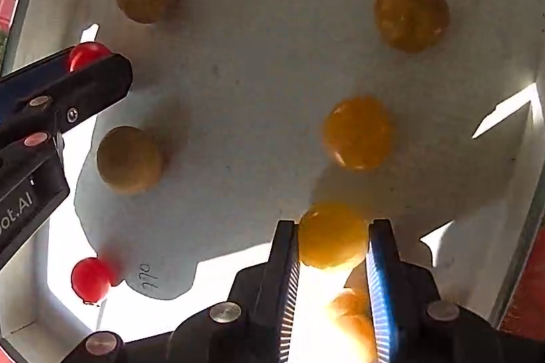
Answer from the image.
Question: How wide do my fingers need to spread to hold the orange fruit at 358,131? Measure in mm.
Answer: Roughly 20 millimeters.

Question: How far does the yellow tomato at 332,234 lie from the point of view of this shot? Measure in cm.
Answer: Looks like 11.7 centimeters.

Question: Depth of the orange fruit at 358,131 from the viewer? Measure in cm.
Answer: 11.7 centimeters or so.

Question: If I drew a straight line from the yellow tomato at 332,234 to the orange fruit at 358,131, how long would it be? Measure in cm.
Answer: Straight line: 3.1 centimeters.

